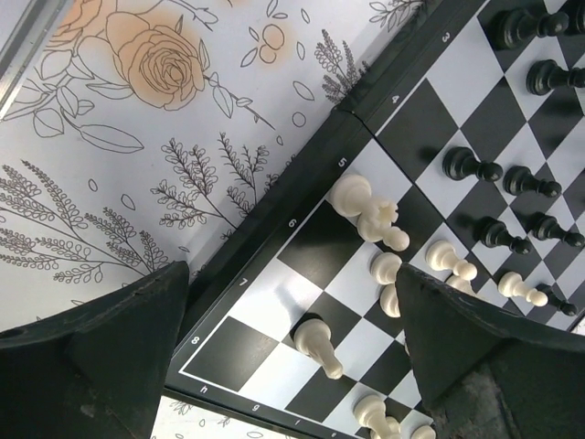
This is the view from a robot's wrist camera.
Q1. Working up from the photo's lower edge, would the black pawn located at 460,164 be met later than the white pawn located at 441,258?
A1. yes

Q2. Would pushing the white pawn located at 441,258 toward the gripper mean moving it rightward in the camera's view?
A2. no

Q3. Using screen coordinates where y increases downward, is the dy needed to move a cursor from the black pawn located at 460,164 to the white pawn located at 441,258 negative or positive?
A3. positive

